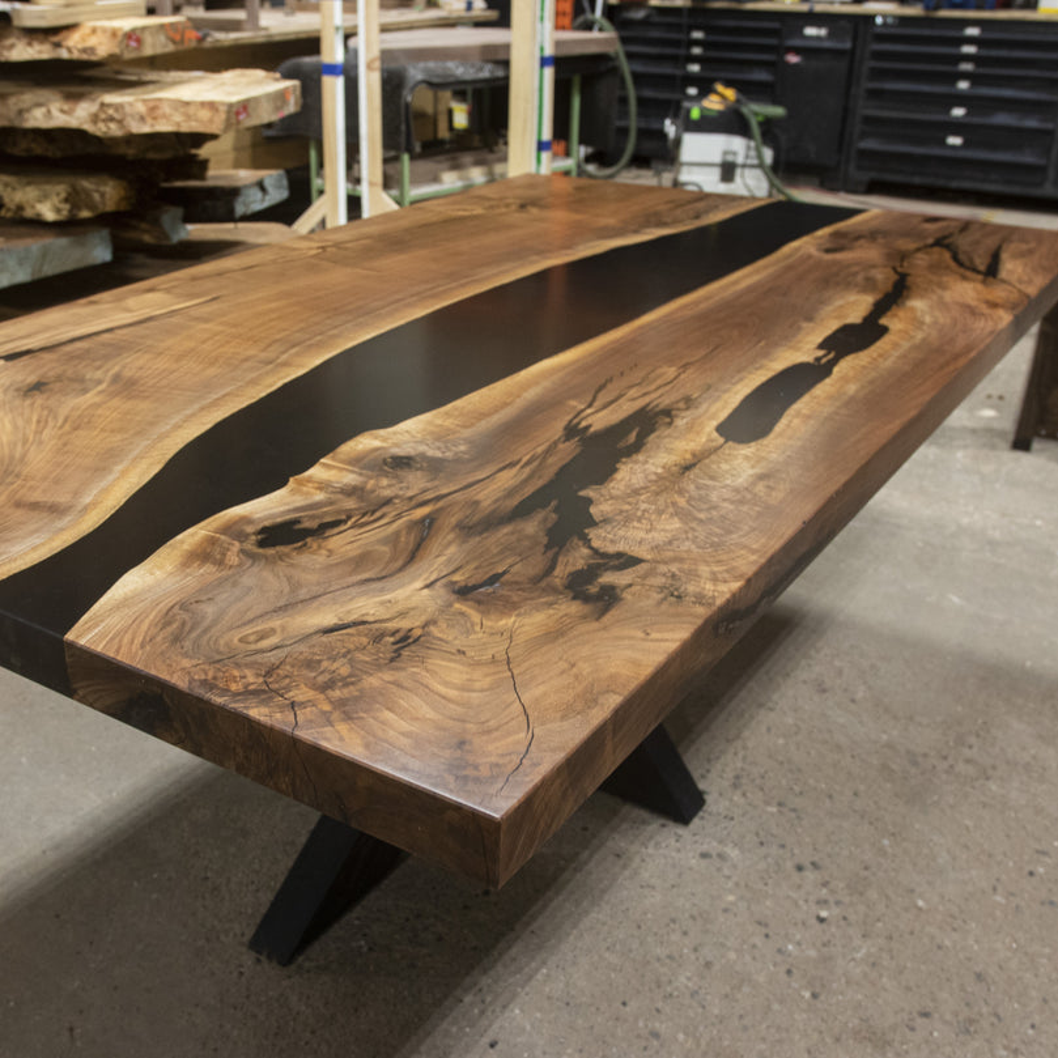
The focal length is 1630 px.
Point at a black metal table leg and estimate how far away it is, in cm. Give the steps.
Pixel: (373, 858)
Edges: (249, 940), (684, 767)
Size in the image = √((684 − 249)² + (940 − 767)²) = 468 px
True size ≈ 62.0 cm
Depth = focal length × true size / size in the image = 1630 × 62.0 / 468 = 215.9 cm
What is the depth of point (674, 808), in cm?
237.7
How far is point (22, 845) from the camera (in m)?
2.372
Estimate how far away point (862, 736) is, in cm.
259.2
